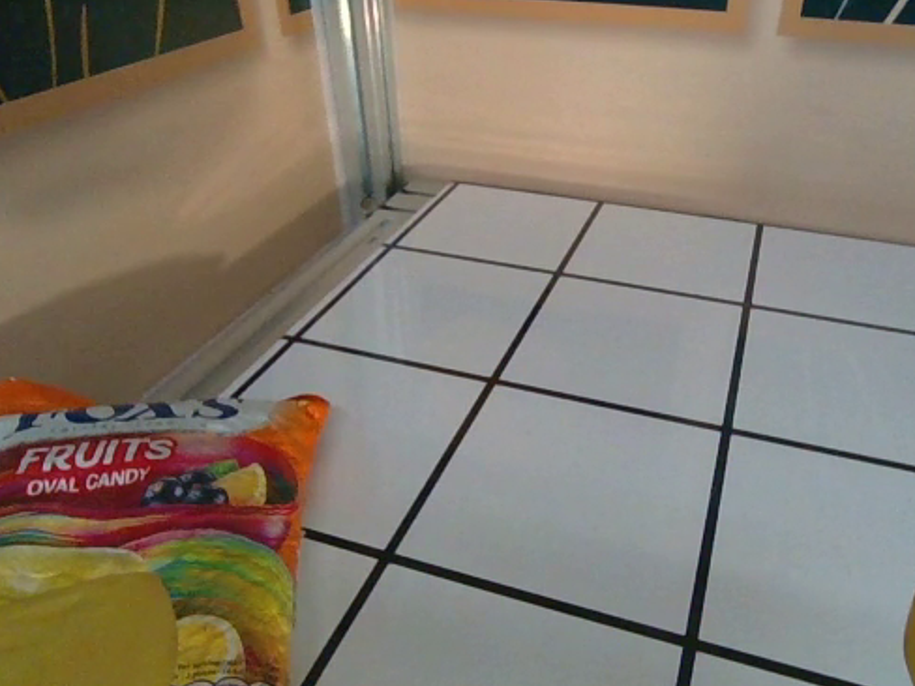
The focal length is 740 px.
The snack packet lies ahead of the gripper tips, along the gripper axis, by 10.6 cm.
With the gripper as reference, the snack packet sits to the left.
